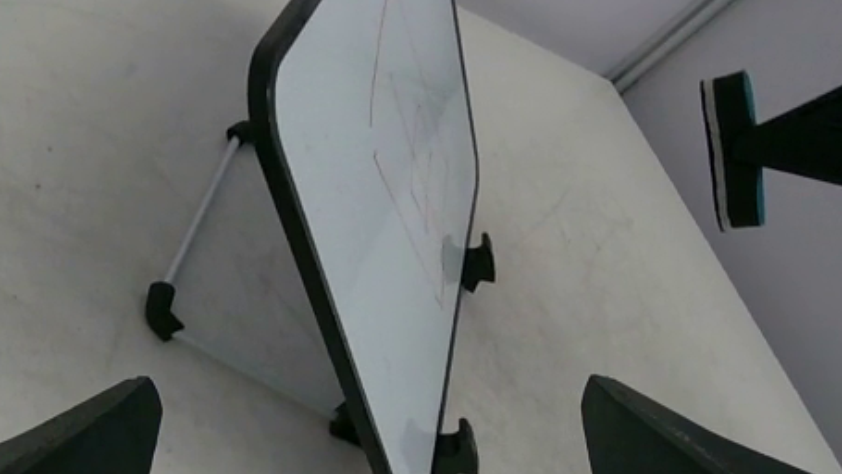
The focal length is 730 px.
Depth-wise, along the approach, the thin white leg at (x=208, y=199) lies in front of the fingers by 188 millimeters.
